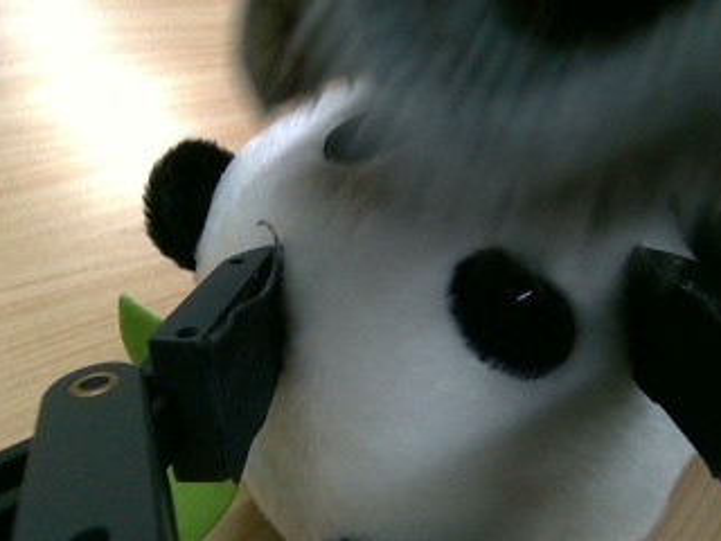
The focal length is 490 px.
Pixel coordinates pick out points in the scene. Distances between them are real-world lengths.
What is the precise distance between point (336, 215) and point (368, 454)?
44mm

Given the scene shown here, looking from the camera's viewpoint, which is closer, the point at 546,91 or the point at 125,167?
the point at 546,91

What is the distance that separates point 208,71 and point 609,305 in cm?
27.6

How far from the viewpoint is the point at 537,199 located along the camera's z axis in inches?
3.15

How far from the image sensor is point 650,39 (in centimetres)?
6.6

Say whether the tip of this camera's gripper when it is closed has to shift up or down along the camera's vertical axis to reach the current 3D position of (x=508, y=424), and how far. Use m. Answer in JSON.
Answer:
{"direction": "down", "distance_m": 0.025}

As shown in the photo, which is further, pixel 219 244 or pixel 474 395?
pixel 219 244

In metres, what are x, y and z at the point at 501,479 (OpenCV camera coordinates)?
(0.025, 0.037, 0.085)

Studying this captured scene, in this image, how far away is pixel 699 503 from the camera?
16.4cm

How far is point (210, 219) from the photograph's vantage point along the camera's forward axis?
12.4 cm

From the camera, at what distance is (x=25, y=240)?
19.1cm

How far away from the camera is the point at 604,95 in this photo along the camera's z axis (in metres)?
0.071

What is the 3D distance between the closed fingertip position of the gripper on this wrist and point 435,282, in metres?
0.025

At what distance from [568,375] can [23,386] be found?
6.12 inches

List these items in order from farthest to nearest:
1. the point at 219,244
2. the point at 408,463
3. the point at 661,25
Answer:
1. the point at 219,244
2. the point at 408,463
3. the point at 661,25

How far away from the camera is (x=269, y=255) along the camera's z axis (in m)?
0.095

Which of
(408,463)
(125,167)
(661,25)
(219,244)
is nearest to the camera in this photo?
(661,25)

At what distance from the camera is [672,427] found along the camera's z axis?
8.5 centimetres

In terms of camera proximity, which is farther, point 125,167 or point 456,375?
point 125,167

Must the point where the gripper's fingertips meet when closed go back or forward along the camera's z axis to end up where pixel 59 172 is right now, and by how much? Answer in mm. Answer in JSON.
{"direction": "forward", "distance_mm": 107}

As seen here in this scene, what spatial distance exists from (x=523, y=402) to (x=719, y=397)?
3.0cm

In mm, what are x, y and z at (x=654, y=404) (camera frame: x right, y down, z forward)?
(53, 24, 83)

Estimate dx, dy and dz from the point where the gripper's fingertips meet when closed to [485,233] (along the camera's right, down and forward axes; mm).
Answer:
(2, -9, -27)

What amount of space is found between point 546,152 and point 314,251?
0.045 meters

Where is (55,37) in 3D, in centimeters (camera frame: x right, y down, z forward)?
(-16.8, -12.9, 28.4)

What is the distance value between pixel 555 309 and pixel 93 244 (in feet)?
0.577

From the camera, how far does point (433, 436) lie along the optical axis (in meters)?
0.085
